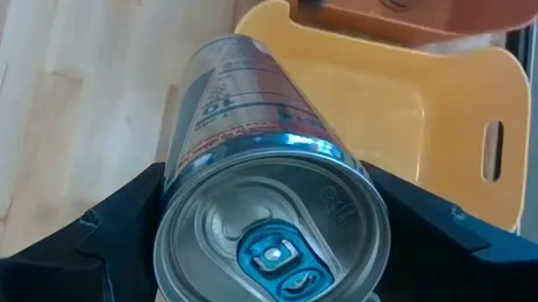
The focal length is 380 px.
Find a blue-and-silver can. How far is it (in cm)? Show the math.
Pixel: (263, 217)
Opposite edges: (165, 173), (384, 205)
Apparent span = √((384 − 165)² + (205 − 173)²) = 221 px
Real span ≈ 4.6 cm
Distance = focal length × real span ÷ apparent span = 380 × 4.6 ÷ 221 = 7.9 cm
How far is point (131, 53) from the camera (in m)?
0.401
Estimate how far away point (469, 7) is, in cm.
42.2
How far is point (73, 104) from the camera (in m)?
0.388
